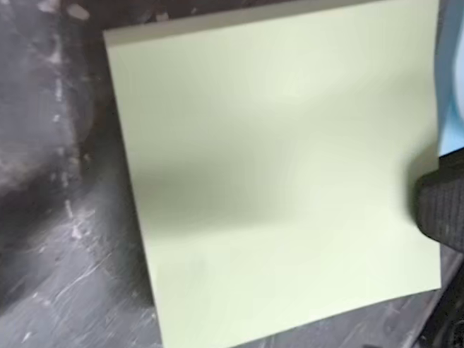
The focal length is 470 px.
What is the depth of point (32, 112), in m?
0.10
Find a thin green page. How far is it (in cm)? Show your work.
Position in the image: (278, 103)
Edges: (135, 198), (435, 144)
Size in pixels = √((435 − 135)² + (198 − 144)²) = 305 px
Real size ≈ 7.1 cm
Depth = focal length × real size ÷ size in pixels = 470 × 7.1 ÷ 305 = 10.9 cm
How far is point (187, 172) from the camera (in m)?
0.10
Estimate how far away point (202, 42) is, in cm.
9.2
